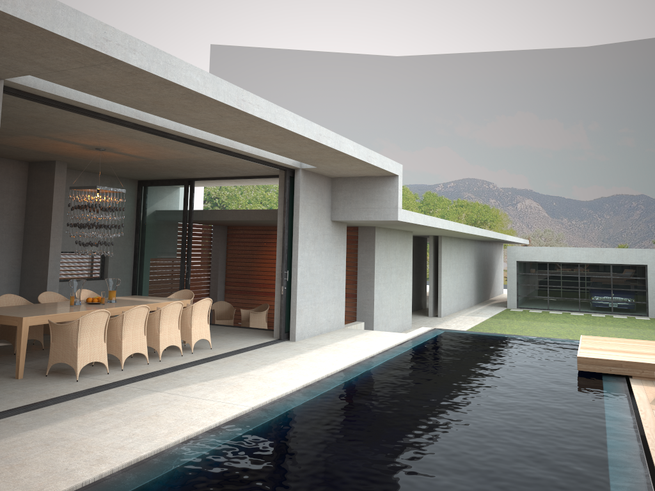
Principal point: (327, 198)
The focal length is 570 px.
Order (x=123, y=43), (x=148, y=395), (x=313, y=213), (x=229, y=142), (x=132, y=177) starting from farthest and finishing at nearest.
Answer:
(x=132, y=177), (x=313, y=213), (x=229, y=142), (x=148, y=395), (x=123, y=43)

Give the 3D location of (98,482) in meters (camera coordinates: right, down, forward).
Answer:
(-1.67, 2.08, 4.13)

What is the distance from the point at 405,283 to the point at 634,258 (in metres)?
12.3

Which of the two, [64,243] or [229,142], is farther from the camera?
[64,243]

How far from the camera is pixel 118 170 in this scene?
38.8 ft

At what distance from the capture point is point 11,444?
4.85 meters

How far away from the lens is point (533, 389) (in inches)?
287

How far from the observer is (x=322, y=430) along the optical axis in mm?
5436

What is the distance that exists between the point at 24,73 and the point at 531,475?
18.3ft

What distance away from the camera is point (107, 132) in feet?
25.6

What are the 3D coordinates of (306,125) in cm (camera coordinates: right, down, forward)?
(-29, -100, 783)

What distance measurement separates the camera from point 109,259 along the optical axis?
1275 centimetres

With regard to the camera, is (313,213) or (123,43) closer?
(123,43)

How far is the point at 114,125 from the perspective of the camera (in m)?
7.37

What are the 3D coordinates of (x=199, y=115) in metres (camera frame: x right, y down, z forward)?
(-1.51, -0.98, 6.67)

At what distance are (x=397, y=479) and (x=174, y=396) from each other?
10.4 feet

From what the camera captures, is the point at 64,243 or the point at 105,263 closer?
the point at 64,243

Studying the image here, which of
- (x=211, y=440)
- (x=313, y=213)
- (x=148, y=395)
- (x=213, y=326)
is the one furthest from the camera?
(x=213, y=326)

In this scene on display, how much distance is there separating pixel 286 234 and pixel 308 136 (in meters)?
3.27

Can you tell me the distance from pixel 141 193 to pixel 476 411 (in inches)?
386

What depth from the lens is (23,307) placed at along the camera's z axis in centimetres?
820

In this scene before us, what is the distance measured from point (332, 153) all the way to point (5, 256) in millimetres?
6465

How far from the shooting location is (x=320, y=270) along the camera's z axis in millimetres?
11568
